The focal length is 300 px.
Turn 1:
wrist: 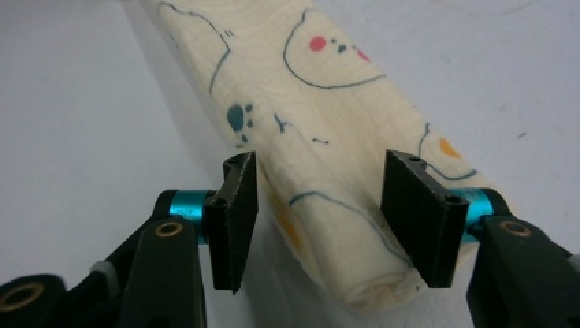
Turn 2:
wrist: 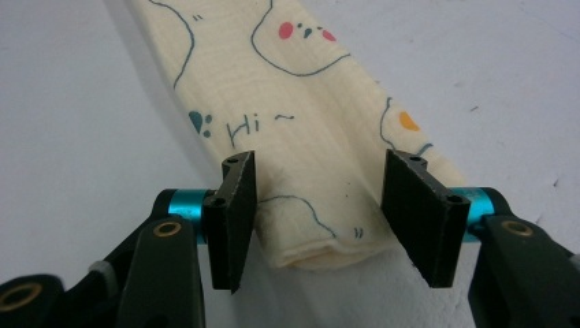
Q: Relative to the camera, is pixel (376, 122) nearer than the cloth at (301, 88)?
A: Yep.
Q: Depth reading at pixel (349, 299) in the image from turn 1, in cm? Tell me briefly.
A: It's roughly 7.7 cm from the lens.
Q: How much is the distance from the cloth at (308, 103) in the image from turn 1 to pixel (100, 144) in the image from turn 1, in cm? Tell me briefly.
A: Somewhere around 10.1 cm.
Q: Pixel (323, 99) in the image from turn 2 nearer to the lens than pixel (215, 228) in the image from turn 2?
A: Nope.
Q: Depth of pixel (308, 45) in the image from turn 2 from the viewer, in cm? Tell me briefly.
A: Its depth is about 14.0 cm.
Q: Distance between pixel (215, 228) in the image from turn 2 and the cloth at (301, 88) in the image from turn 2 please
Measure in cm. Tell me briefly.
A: About 8.3 cm, straight-line.
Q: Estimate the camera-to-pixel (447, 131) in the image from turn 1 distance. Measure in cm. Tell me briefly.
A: 12.7 cm, roughly.
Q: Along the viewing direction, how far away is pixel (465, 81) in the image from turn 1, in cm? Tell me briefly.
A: Roughly 13.9 cm.
